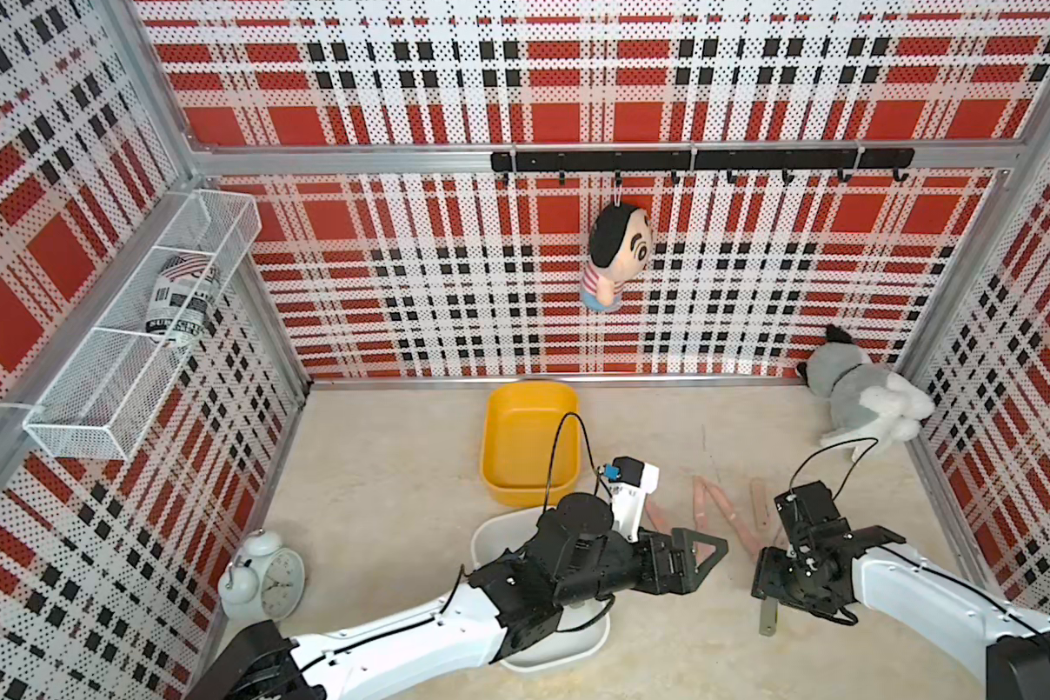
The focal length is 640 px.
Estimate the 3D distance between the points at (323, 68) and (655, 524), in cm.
79.8
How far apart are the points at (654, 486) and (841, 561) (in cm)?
20.6
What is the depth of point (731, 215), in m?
1.021
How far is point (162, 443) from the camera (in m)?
0.871
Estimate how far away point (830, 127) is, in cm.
90.4
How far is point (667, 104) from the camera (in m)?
0.876
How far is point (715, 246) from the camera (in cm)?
106.7
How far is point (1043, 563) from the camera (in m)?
0.920
